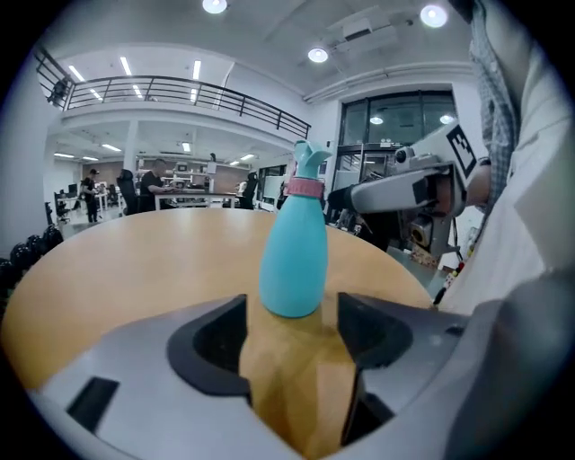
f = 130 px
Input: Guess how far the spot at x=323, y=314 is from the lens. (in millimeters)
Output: 138 millimeters
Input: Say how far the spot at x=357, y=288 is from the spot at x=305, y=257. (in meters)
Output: 0.146 meters
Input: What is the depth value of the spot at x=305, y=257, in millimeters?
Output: 104 millimeters
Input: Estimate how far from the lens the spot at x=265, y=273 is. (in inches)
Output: 4.7 inches
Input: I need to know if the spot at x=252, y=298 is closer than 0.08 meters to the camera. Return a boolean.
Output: false
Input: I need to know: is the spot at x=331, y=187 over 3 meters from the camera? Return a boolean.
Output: true
